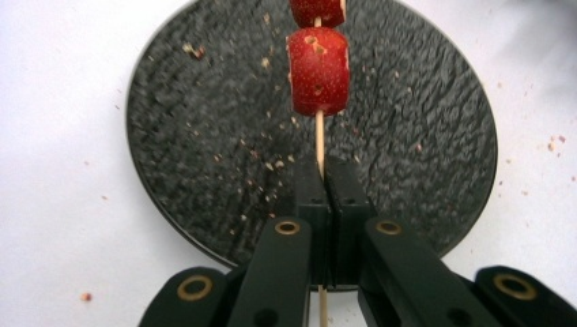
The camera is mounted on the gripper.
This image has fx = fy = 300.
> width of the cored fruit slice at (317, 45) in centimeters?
about 1.9 centimetres
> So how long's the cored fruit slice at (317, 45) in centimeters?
about 2.6 centimetres
